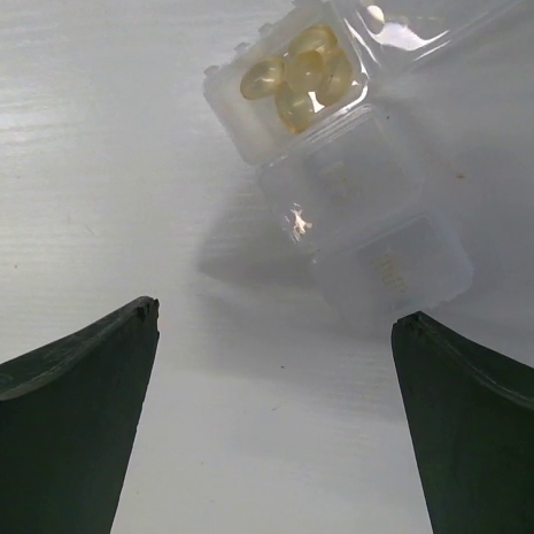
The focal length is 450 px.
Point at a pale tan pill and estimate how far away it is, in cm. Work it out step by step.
Pixel: (262, 79)
Edges: (244, 97), (283, 59)
Apparent span = √((283 - 244)² + (97 - 59)²) = 54 px
True span ≈ 1.6 cm
Depth = focal length × true span / apparent span = 450 × 1.6 / 54 = 13.3 cm
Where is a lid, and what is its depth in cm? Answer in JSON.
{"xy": [402, 22], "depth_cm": 12.0}
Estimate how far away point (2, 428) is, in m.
0.07
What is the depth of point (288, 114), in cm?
13.6
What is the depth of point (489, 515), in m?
0.08
